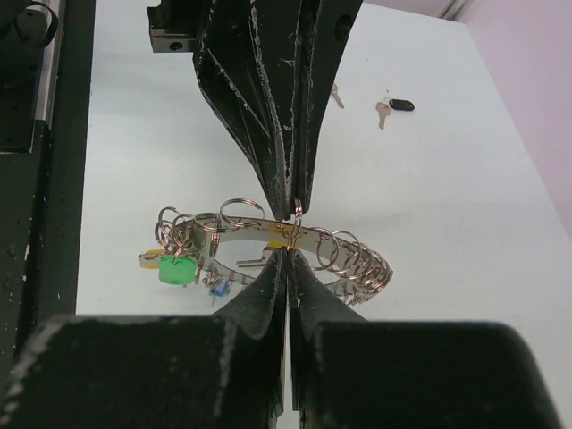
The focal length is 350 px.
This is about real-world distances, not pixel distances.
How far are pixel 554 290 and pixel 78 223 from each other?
0.634 metres

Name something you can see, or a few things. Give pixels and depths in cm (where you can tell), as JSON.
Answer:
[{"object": "green tag", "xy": [176, 271]}, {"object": "keyring", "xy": [234, 234]}, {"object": "black-headed key", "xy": [402, 105], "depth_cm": 56.7}]

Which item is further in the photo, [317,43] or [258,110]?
[258,110]

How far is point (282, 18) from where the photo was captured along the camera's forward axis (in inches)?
4.68

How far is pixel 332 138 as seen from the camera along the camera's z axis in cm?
49.7

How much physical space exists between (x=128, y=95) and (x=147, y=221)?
17.0 centimetres

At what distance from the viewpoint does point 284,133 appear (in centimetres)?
14.0

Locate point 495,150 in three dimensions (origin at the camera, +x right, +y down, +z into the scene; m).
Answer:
(0.355, -0.115, 0.599)

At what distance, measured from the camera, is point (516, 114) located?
64.3 centimetres

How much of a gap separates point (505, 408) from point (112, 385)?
0.112 ft

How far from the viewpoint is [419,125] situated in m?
0.567

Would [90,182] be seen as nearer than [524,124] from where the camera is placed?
Yes

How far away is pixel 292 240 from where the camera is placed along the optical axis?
0.554 ft

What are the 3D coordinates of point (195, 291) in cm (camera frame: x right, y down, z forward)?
(-9.7, 7.7, 35.7)

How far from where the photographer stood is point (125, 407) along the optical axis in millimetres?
30

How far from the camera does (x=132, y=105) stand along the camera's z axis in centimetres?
42.2

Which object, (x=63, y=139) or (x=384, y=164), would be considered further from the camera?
(x=384, y=164)

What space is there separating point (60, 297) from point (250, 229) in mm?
252
